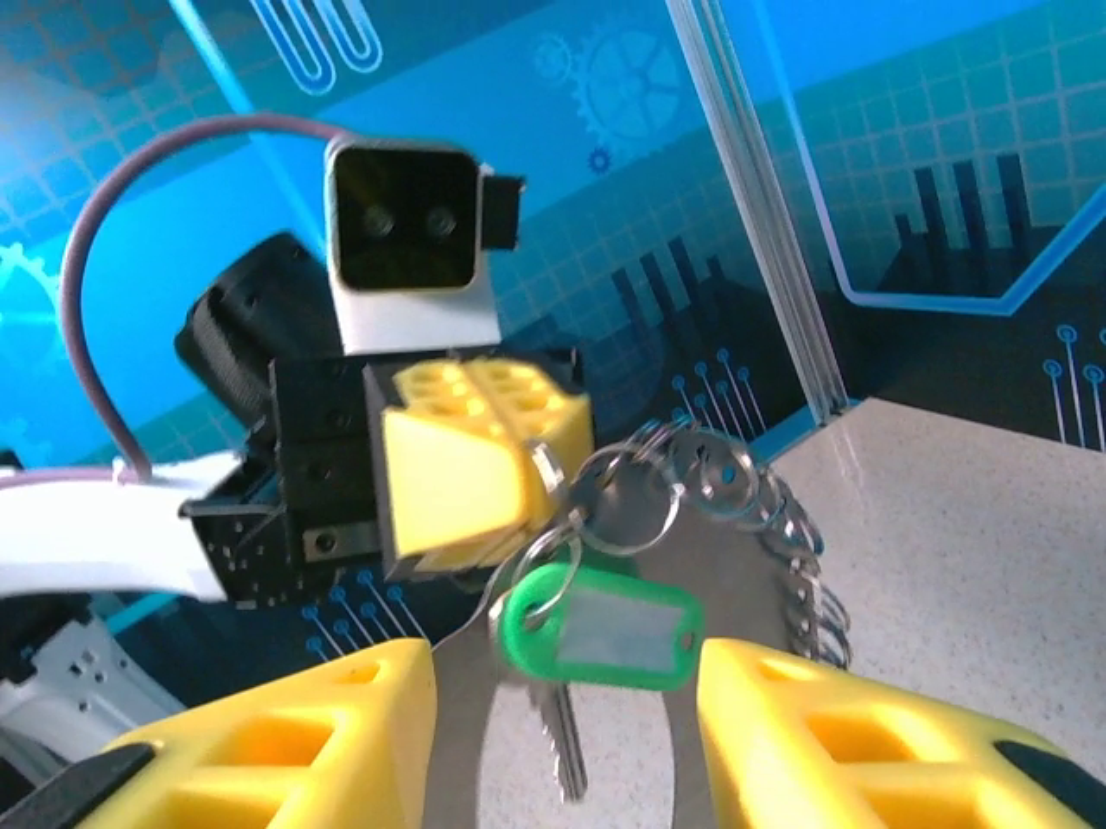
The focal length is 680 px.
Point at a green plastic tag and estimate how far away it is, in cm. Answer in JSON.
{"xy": [624, 631], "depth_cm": 12.8}
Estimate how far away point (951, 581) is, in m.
0.585
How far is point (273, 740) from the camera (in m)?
0.072
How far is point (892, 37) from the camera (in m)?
0.615
